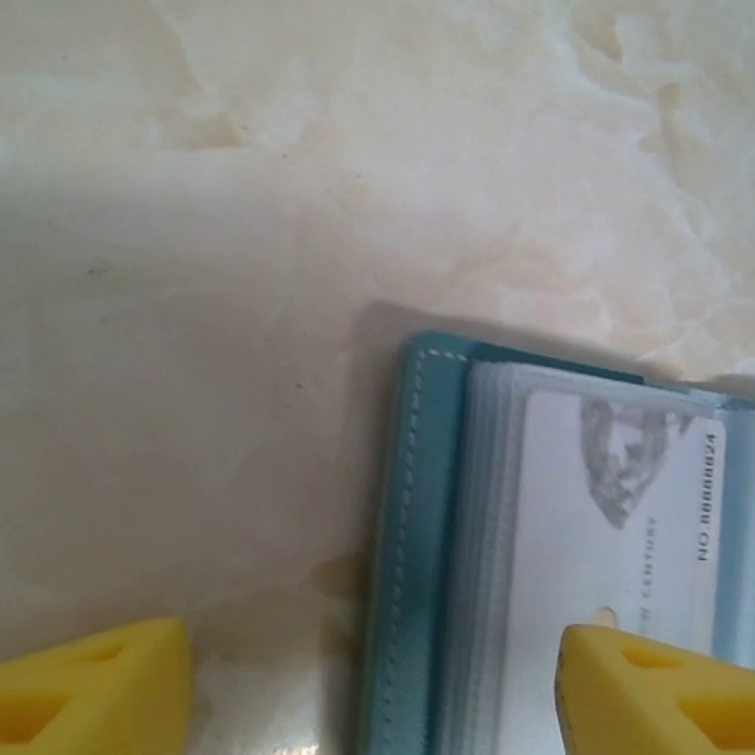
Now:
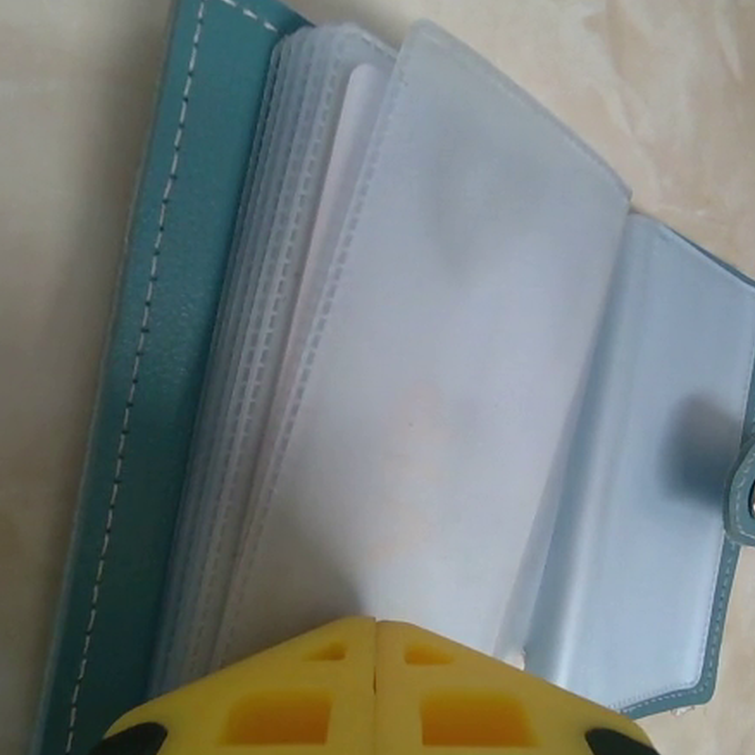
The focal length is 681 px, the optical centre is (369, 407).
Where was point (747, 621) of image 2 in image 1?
out of view
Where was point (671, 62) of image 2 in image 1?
[733, 162]
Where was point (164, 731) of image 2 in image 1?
on the gripper
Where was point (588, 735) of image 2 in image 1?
on the gripper
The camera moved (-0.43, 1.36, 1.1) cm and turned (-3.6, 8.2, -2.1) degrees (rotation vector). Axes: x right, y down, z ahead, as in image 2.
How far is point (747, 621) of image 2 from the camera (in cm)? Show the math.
Same point in image 1: out of view, so can't triangulate
Depth ≈ 19.3 cm
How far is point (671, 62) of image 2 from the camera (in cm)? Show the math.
Same point in image 1: (733, 162)
Lens distortion: small
Corrected for the turn = (733, 162) rotated by (3.6, -8.2, 2.1) degrees = (632, 141)
Shift in y = 141 − 62 = 79 px
Pixels from centre = 141 − 407 = -266 px
Depth = (focal length × move down − pixels from centre × move ahead) / shift = (681 × 1.36 − (-266) × 1.1) / 79 = (926.16 − (-292.6)) / 79 = 1218.76 / 79 = 15.4 cm
